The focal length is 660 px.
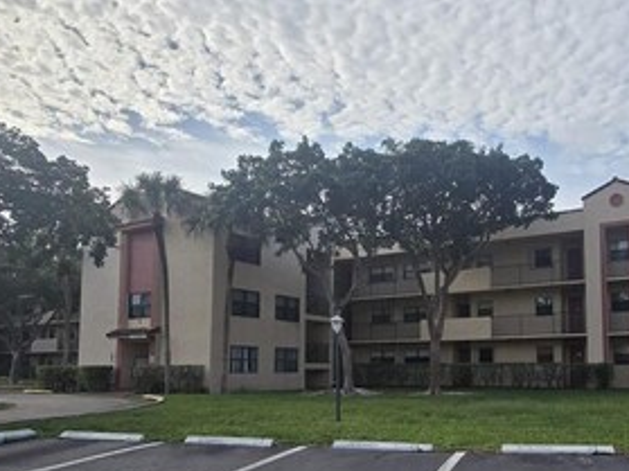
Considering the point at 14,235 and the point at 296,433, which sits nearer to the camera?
the point at 296,433

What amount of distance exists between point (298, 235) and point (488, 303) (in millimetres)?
11674

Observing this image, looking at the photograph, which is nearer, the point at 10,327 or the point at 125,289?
the point at 125,289

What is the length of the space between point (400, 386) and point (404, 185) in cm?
1376

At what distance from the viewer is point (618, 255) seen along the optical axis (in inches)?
1182

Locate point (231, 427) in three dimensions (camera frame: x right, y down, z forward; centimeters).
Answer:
(-184, 437, 1475)

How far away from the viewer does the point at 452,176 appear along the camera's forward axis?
26.5 metres

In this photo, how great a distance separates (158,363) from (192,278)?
14.8 ft

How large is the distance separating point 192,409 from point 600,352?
1938 centimetres

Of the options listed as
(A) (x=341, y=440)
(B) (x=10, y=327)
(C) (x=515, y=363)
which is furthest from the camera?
(B) (x=10, y=327)

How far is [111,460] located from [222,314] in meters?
21.4

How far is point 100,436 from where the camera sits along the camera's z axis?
552 inches

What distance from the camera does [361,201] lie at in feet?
91.0

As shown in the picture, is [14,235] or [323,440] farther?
[14,235]

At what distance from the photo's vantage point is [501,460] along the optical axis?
950 cm

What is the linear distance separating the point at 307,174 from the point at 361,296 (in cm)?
1249

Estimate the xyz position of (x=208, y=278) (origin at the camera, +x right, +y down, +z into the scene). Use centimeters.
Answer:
(-491, 222, 3246)

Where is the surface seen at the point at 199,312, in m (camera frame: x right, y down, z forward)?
(-5.38, 3.85, 32.46)

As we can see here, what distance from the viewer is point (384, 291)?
38175mm

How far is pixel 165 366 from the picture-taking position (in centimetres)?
3112

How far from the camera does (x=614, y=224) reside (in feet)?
98.4

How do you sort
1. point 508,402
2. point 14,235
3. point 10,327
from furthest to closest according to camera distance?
point 10,327
point 14,235
point 508,402

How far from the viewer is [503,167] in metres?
27.1
